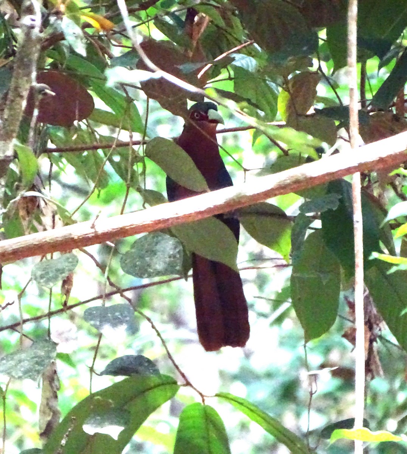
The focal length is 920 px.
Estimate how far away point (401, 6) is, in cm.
148.7
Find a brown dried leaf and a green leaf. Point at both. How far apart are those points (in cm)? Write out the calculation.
Brown dried leaf: pixel (170, 66), depth ≈ 143.0 cm
Green leaf: pixel (313, 279), depth ≈ 154.1 cm
Difference across the image ≈ 40.9 cm
Depth difference = 154.1 − 143.0 = 11.1 cm
Total distance = √(difference across the image² + depth difference²) = √(40.9² + 11.1²) = 42.4 cm
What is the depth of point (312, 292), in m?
1.535
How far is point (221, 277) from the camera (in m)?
1.915
